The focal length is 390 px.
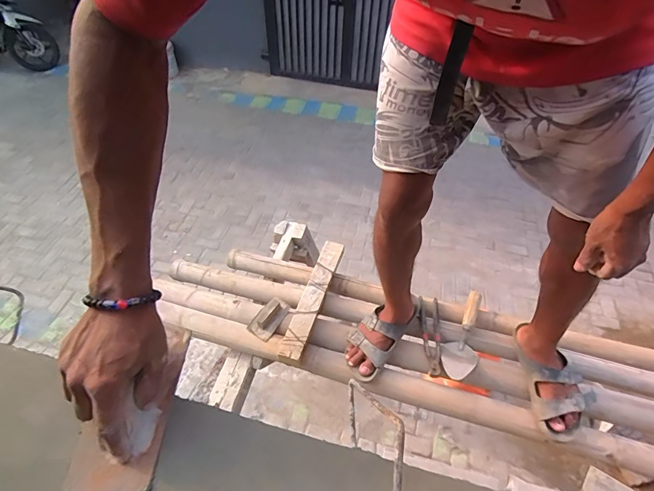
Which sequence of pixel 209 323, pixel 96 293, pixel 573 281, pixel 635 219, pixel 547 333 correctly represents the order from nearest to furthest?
pixel 96 293 < pixel 635 219 < pixel 573 281 < pixel 547 333 < pixel 209 323

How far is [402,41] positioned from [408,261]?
1.376ft

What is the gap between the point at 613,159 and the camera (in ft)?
1.71

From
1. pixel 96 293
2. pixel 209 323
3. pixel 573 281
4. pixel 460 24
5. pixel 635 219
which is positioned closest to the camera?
pixel 96 293

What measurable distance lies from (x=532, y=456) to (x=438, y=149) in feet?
7.52

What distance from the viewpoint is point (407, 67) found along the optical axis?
537 mm

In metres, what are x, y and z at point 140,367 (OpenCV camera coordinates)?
(-0.167, 0.110, 0.347)

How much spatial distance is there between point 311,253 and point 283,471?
95.2cm

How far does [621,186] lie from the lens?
1.753ft

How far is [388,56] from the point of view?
0.56 metres

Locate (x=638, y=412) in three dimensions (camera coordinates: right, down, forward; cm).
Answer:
(69.3, 37.2, 86.2)

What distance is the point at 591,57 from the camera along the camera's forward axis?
0.48 meters

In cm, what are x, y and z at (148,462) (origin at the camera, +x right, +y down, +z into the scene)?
(-16.4, 19.9, 35.6)

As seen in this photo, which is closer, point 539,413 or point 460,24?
point 460,24

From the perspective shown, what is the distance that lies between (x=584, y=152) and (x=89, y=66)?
589 mm

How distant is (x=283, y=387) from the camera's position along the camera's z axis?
7.649ft

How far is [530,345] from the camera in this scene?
873 mm

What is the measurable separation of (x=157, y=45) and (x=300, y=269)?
0.83 m

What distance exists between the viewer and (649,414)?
2.799 ft

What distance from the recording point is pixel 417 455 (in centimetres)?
207.4

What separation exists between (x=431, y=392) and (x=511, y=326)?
275mm

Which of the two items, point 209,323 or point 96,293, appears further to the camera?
point 209,323

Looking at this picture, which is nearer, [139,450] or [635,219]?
[139,450]
